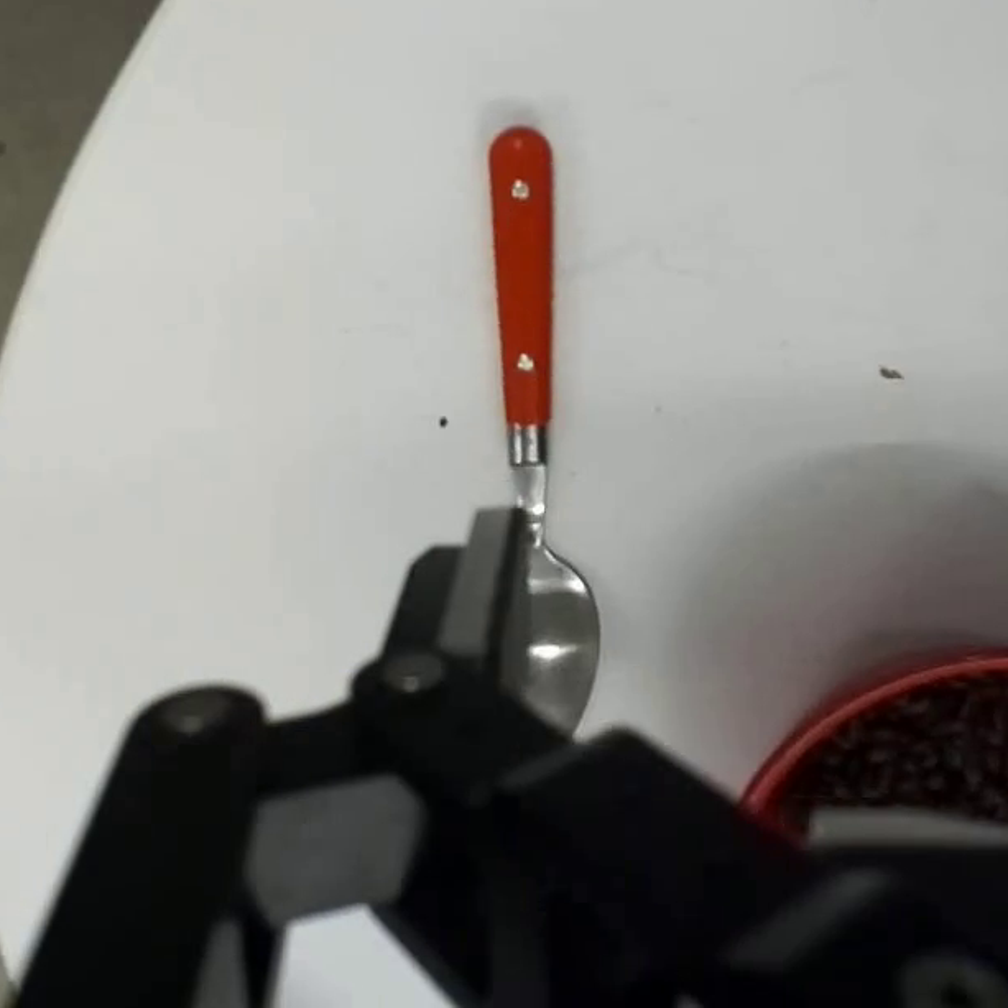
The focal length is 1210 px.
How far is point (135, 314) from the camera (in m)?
0.346
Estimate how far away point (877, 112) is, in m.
0.334
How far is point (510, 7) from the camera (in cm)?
32.1
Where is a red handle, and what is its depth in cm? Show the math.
Position in the image: (518, 158)
Edges: (519, 127), (529, 424)
Span in the image = sqrt((529 - 519)^2 + (424 - 127)^2) = 297 px
Real span ≈ 8.4 cm
Depth = focal length * real span / span in the image = 1210 * 8.4 / 297 = 34.2 cm
